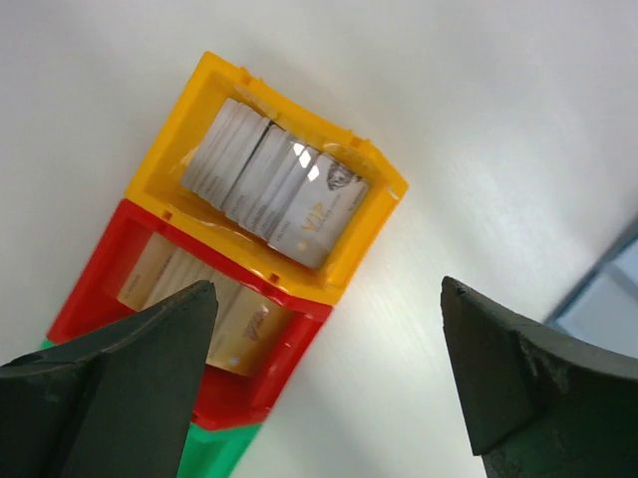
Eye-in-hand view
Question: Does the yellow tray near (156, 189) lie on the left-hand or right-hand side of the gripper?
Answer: Confirmed: left.

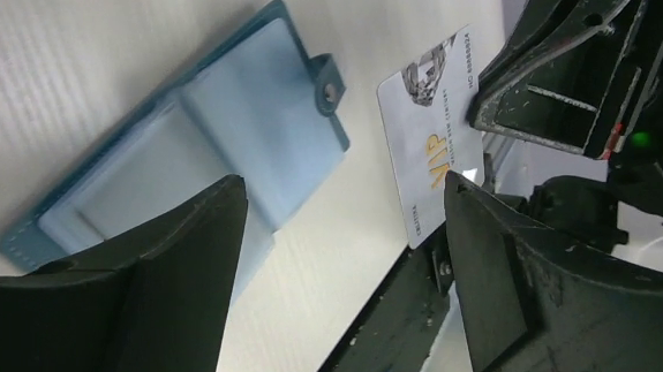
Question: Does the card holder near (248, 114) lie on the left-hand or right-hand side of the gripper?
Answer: Confirmed: left.

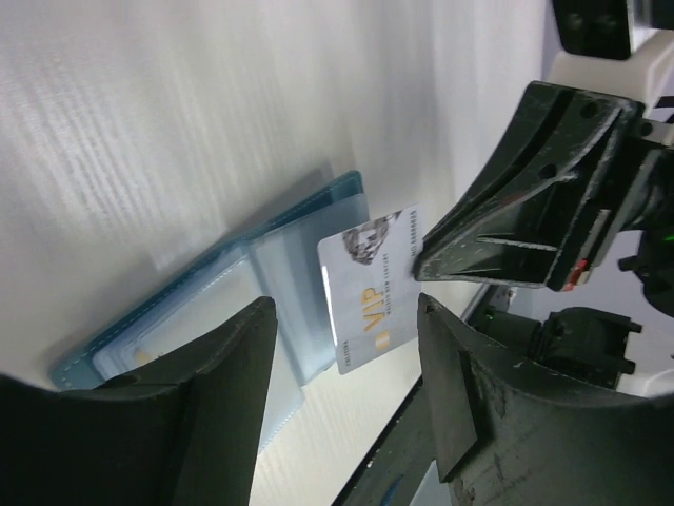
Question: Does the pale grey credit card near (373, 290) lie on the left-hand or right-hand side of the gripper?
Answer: Confirmed: right.

